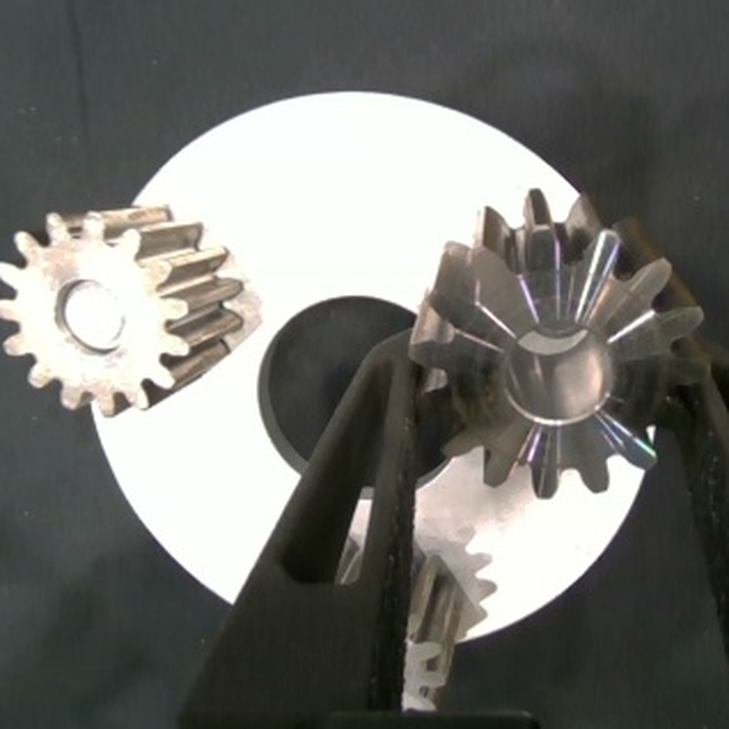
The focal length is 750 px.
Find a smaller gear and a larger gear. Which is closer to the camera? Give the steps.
Smaller gear: at (127, 322), depth ~ 15.0 cm
Larger gear: at (544, 333), depth ~ 10.1 cm
Depths: 10.1 < 15.0
Answer: larger gear
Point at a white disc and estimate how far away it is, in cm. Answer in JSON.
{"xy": [335, 182], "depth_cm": 16.6}
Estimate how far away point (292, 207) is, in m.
0.168
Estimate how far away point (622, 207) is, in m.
0.168
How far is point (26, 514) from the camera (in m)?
0.209
